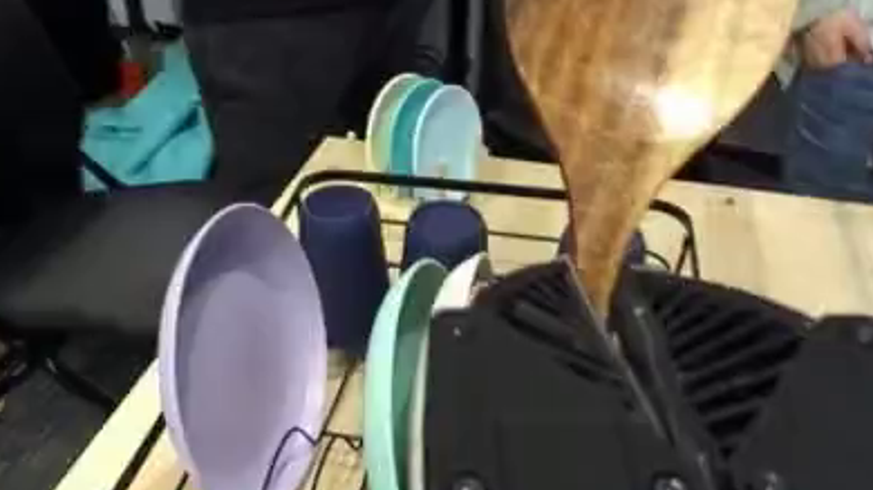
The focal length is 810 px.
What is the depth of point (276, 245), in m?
0.517
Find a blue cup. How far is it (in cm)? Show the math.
Location: (339, 218)
Opposite edges: (333, 185), (358, 354)
Apparent size = sqrt((358 - 333)**2 + (354 - 185)**2) = 171 px
Actual size ~ 12.5 cm
Distance = focal length * actual size / apparent size = 810 * 12.5 / 171 = 59.2 cm
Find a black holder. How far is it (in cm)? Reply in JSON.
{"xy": [542, 193], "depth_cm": 63.8}
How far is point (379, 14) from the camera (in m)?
1.112
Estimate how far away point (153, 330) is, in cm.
131.0
